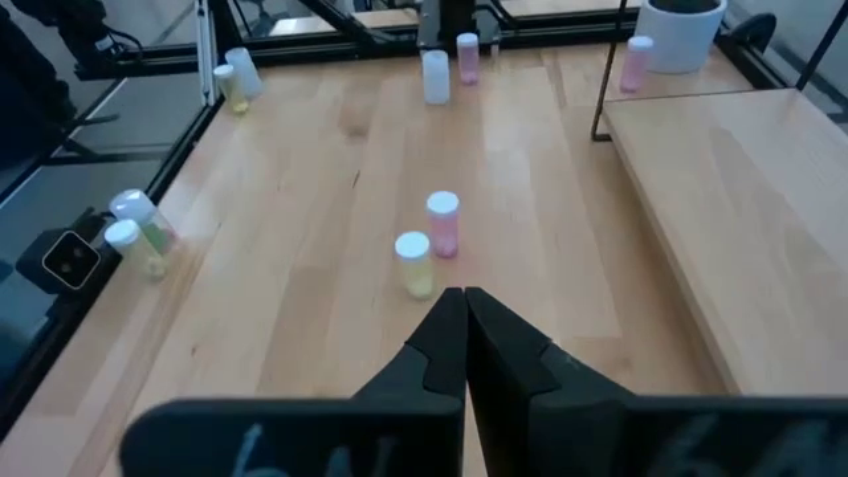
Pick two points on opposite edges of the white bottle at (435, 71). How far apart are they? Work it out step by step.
Real size ≈ 6.6 cm
Endpoints: (435, 50), (437, 103)
Size in the image = √((437 − 435)² + (103 − 50)²) = 53 px
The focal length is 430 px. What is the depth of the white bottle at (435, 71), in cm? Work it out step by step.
Distance = focal length × real size ÷ size in the image = 430 × 6.6 ÷ 53 = 53.5 cm
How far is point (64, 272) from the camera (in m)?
0.387
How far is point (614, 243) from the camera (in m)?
0.387
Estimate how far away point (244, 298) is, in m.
0.390
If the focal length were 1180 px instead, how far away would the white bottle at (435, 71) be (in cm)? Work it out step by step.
Distance = focal length × real size ÷ size in the image = 1180 × 6.6 ÷ 53 = 146.9 cm
